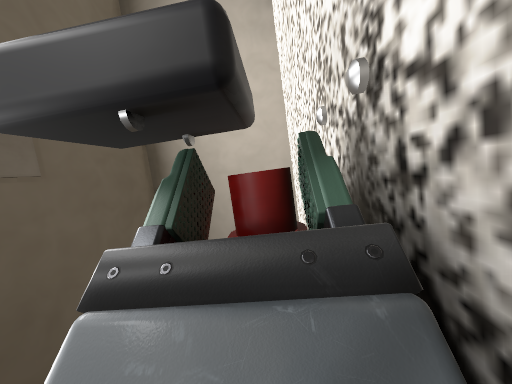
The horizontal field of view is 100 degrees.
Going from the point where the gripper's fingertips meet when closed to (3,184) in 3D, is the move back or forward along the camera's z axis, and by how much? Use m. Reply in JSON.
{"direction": "forward", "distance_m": 1.550}

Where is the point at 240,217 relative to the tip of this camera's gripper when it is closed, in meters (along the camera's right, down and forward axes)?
(-0.005, 0.029, -0.022)

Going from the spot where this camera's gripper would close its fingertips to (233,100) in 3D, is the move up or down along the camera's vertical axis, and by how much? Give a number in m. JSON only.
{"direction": "up", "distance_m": 0.023}

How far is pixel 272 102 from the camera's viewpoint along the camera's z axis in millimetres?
3395

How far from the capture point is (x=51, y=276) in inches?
76.18

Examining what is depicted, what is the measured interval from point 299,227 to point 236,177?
1.72 inches

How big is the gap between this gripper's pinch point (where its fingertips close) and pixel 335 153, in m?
0.06

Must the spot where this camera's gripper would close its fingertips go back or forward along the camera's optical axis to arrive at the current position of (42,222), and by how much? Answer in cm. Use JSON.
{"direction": "forward", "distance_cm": 178.9}

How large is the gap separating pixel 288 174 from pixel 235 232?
46 millimetres

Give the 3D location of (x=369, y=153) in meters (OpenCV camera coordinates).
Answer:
(0.049, -0.017, 0.093)

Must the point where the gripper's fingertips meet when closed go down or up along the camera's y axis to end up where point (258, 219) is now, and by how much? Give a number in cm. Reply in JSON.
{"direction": "down", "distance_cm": 2.9}

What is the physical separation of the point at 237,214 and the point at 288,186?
2.9cm

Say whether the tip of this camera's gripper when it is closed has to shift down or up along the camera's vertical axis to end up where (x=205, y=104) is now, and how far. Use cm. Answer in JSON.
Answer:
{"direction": "up", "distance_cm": 2.0}

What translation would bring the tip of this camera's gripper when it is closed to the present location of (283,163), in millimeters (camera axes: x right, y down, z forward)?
(447, -444, 3352)

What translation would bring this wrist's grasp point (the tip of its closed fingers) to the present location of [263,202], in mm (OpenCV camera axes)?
(6, 21, -29)

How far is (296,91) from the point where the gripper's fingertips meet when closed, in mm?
200

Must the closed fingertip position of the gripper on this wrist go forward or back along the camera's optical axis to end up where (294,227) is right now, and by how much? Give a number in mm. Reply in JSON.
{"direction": "back", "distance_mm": 19}

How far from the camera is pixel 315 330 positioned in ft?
0.16

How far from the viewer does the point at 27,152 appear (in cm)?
186.5

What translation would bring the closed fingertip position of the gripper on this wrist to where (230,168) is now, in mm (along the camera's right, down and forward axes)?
(-418, -372, 3435)
